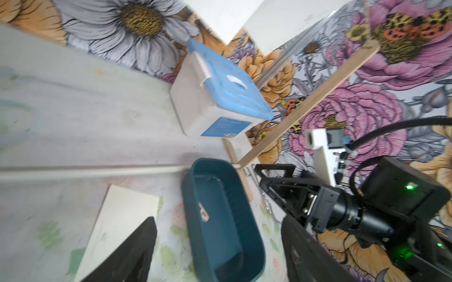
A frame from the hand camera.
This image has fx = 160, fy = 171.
Query: How deep is the white bin at pixel (x=220, y=105) relative to the fingertips, in the gripper's pointing direction (centimeters)? Roughly is fine.
Result: approx. 31 centimeters
Query: aim check on the white bin at pixel (x=220, y=105), tolerance 0.82 centimeters
Result: no
